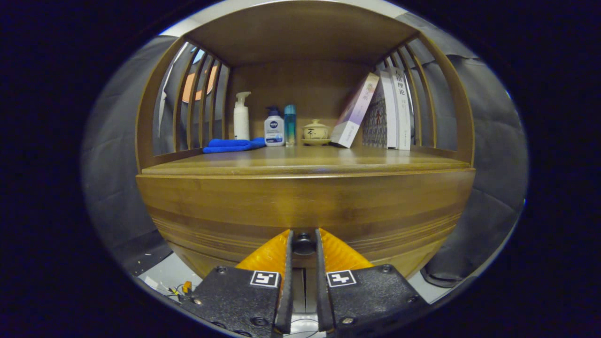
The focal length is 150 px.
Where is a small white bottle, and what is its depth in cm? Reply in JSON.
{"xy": [274, 126], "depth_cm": 41.9}
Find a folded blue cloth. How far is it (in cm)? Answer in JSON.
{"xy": [229, 145], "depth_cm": 33.3}
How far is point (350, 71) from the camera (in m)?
0.401
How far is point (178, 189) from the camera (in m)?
0.128
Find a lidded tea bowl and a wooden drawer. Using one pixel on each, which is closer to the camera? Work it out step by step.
Lidded tea bowl: at (316, 130), depth ~ 38.8 cm
Wooden drawer: at (300, 207), depth ~ 13.1 cm
Compare the depths: 13.1 < 38.8
Answer: wooden drawer
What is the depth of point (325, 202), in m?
0.130
